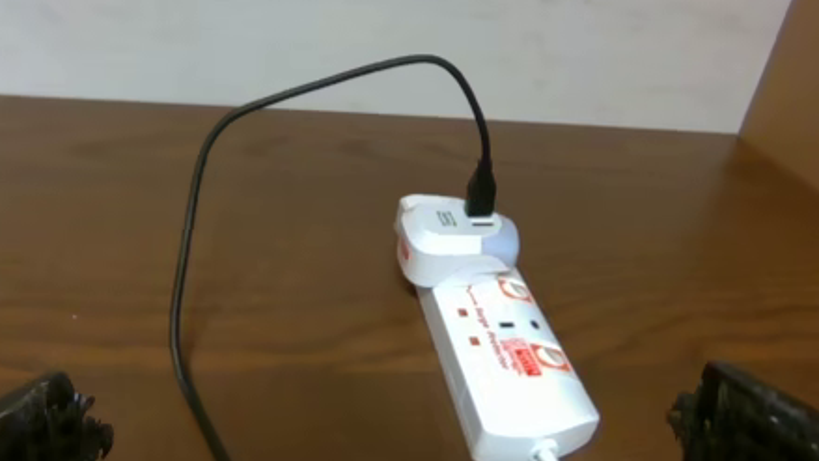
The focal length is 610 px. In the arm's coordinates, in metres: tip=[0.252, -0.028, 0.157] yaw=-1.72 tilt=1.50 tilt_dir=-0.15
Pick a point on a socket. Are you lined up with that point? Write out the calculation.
Socket: at (506, 349)
Going straight down, the gripper lands: below the image
Error right in the image: about 0.082 m
Error up in the image: about 0.176 m
Image right, in the arm's axes = (cos(yaw), sin(yaw)) = (cos(-1.72), sin(-1.72)) = (-0.149, -0.989)
Image up, in the arm's axes = (-sin(yaw), cos(yaw)) = (0.989, -0.149)
Move = error right * image right + error up * image up = 0.082 * (-0.149, -0.989) + 0.176 * (0.989, -0.149) = (0.162, -0.107) m
Target = tip + move = (0.252, -0.028) + (0.162, -0.107) = (0.414, -0.135) m
Length of the move = sqrt(0.162^2 + (-0.107)^2) = 0.194 m
Lined up (within 0.02 m)? 0.194 >= 0.02, so no
